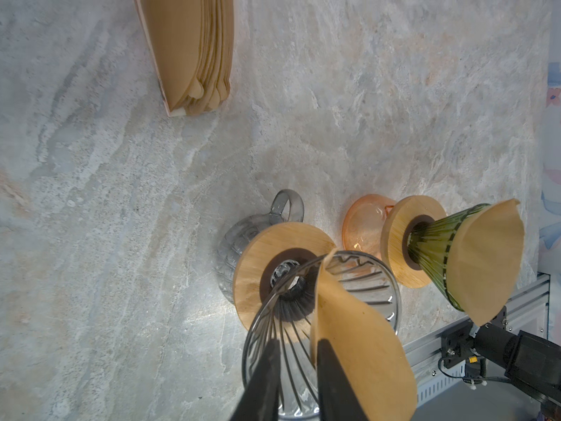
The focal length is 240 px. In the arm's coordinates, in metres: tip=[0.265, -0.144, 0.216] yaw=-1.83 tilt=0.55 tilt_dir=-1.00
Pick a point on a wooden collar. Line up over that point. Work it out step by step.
Wooden collar: at (261, 262)
Where the gripper would land: (249, 275)
Offset right in the image: about 0.010 m
Offset up in the image: about 0.010 m
Image right, in the arm's axes = (cos(yaw), sin(yaw)) = (cos(-1.83), sin(-1.83)) = (-0.256, -0.967)
Image up, in the arm's axes = (-sin(yaw), cos(yaw)) = (0.967, -0.256)
Move = offset right * image right + offset up * image up = 0.010 * (-0.256, -0.967) + 0.010 * (0.967, -0.256) = (0.007, -0.012) m
Target = tip + move = (0.265, -0.144) + (0.007, -0.012) = (0.272, -0.156) m
Length of the move = sqrt(0.007^2 + (-0.012)^2) = 0.014 m
Lined up before the move (within 0.02 m)? 0.014 < 0.02, so yes
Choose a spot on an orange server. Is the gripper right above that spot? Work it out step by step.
Orange server: at (363, 225)
Where the gripper would land: (249, 275)
Offset right in the image: about 0.185 m
Offset up in the image: about 0.019 m
Image right, in the arm's axes = (cos(yaw), sin(yaw)) = (cos(-1.83), sin(-1.83)) = (-0.256, -0.967)
Image up, in the arm's axes = (-sin(yaw), cos(yaw)) = (0.967, -0.256)
Move = offset right * image right + offset up * image up = 0.185 * (-0.256, -0.967) + 0.019 * (0.967, -0.256) = (-0.029, -0.184) m
Target = tip + move = (0.265, -0.144) + (-0.029, -0.184) = (0.236, -0.328) m
Length of the move = sqrt((-0.029)^2 + (-0.184)^2) = 0.186 m
Lined up (within 0.02 m)? 0.186 >= 0.02, so no
